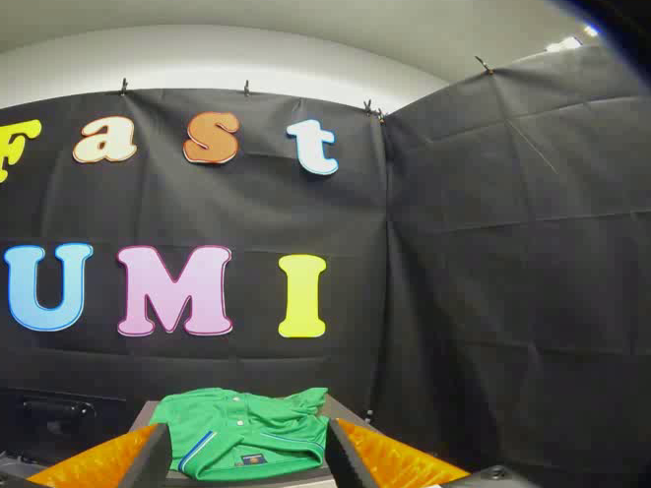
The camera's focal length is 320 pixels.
(1) Of the surface at column 130, row 293 and the surface at column 291, row 360, which has the smaller depth?
Solution: surface at column 130, row 293
(2) Is the surface at column 63, row 153 set back farther from the camera than the surface at column 283, row 487?
Solution: yep
(3) For this image, determine the depth of the surface at column 470, row 451. Give it in millimetres. Digits only.
Solution: 677
(4) Estimate the distance between the camera and the surface at column 428, row 159. Give it in millimetres. Digits only.
Solution: 1074
(5) Estimate how far from the lens the surface at column 437, row 172 is. Give it in millimetres. Digits only.
Solution: 1036
